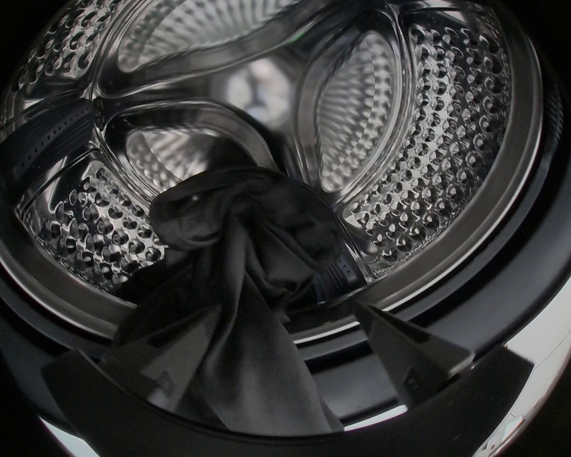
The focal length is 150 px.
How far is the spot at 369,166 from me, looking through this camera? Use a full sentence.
From the viewpoint of this photo, the spot at 369,166 is 0.267 metres away.
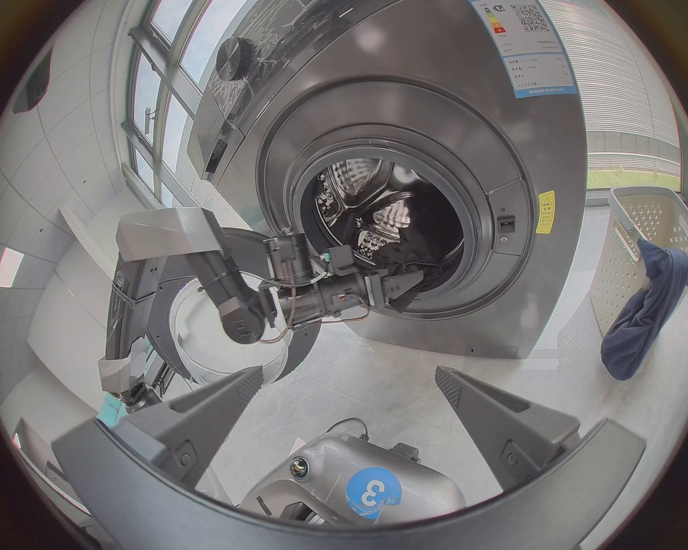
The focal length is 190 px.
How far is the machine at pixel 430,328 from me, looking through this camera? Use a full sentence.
From the viewpoint of this photo, the machine at pixel 430,328 is 0.428 metres away.
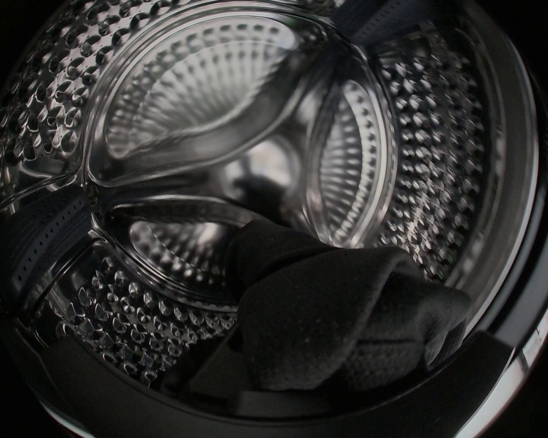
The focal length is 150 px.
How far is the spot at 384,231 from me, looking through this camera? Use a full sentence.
From the viewpoint of this photo, the spot at 384,231 is 0.243 metres away.
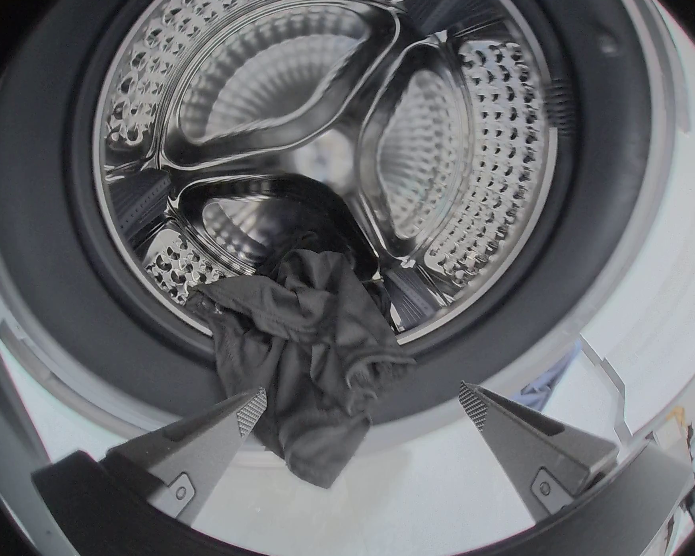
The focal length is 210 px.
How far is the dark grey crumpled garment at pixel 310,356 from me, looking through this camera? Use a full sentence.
From the viewpoint of this photo, the dark grey crumpled garment at pixel 310,356 is 0.158 metres away.
